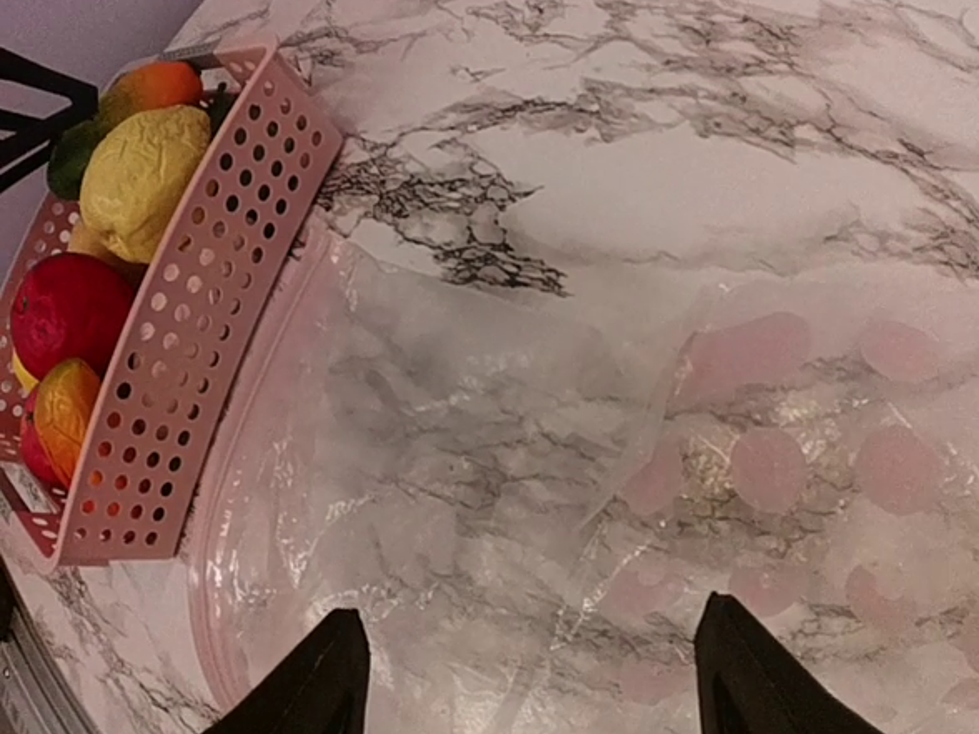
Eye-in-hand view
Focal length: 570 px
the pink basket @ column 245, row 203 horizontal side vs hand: left
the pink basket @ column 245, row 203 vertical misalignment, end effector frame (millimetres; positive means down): -35
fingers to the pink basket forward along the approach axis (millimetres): 206
